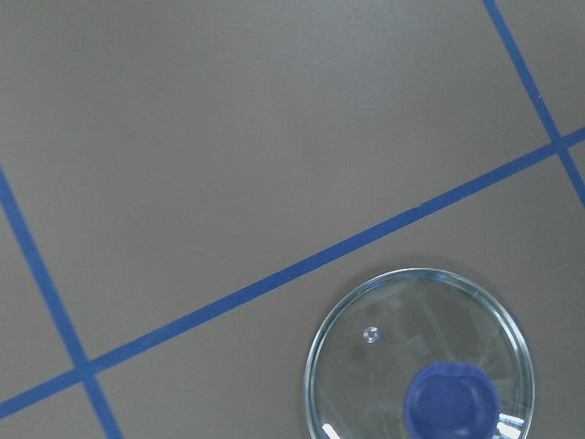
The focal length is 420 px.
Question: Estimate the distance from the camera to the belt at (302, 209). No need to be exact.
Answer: Belt not visible.

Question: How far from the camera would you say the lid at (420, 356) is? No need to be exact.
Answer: 13 inches.

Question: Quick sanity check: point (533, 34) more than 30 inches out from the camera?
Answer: No.

